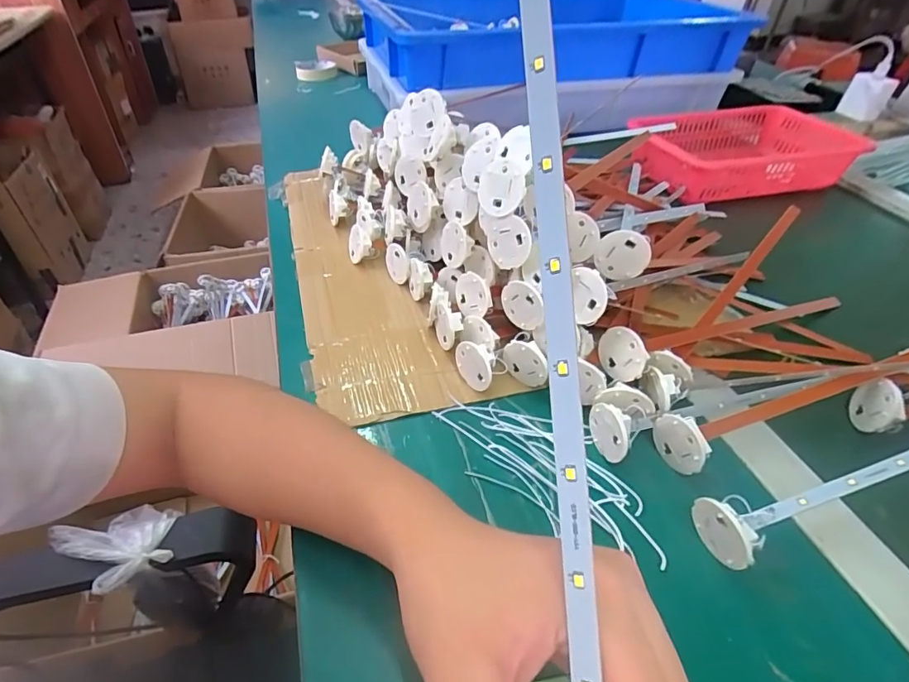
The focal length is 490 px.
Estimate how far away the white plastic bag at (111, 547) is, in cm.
47.0
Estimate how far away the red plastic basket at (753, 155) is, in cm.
64.7
